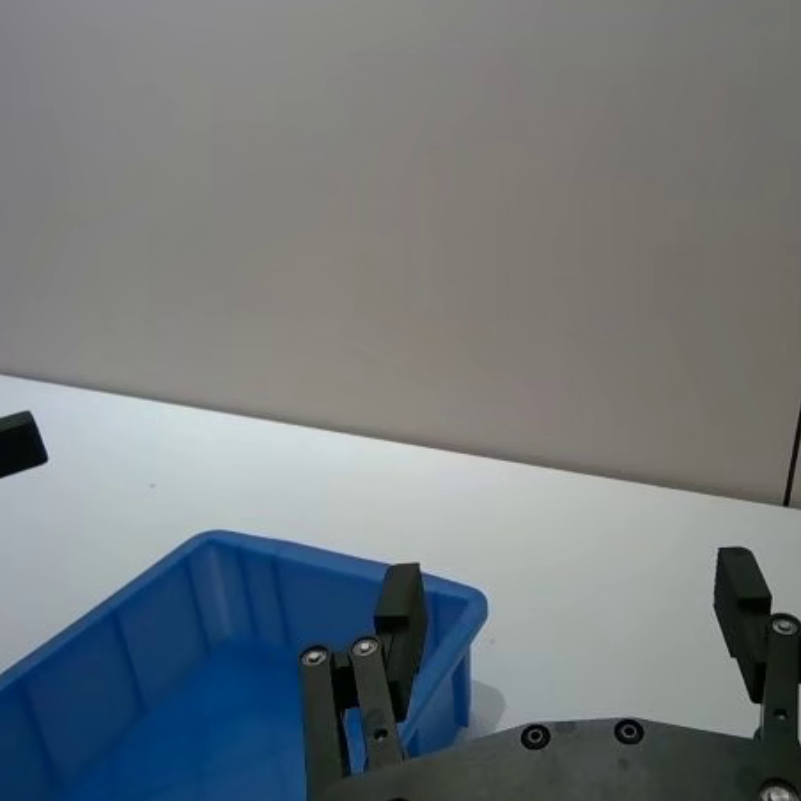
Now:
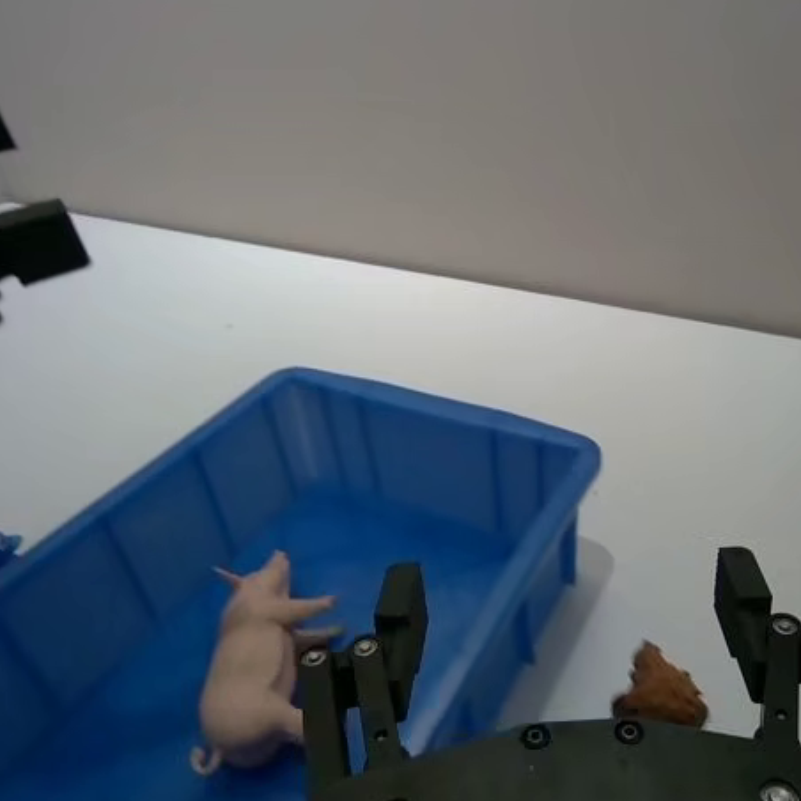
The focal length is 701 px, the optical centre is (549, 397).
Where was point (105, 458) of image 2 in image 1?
[13, 622]
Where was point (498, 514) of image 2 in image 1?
hidden
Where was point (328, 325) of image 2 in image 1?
[245, 483]
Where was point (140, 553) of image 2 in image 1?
[54, 716]
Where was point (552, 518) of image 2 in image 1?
[446, 655]
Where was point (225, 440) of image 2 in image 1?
[145, 601]
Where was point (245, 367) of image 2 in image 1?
[161, 527]
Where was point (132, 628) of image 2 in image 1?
[35, 794]
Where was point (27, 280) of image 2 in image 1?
out of view
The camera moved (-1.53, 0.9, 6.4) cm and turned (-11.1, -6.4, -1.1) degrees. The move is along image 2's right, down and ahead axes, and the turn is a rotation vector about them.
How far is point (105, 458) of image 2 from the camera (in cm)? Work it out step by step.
Match in image 1: (13, 622)
Lens distortion: small
Corrected for the turn = (13, 622) rotated by (11.1, 6.4, 1.1) degrees = (142, 460)
Disparity in x = 142 − 105 = 37 px
Pixels from centre = 142 − 549 = -407 px
Depth = (focal length × move right − pixels from centre × move ahead) ÷ disparity = (701 × (-1.53) − (-407) × 6.4) ÷ 37 = (-1072.53 − (-2604.8)) ÷ 37 = 1532.27 ÷ 37 = 41.4 cm
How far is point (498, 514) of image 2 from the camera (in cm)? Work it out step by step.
Match in image 1: hidden, so can't triangulate
Depth ≈ 34.8 cm
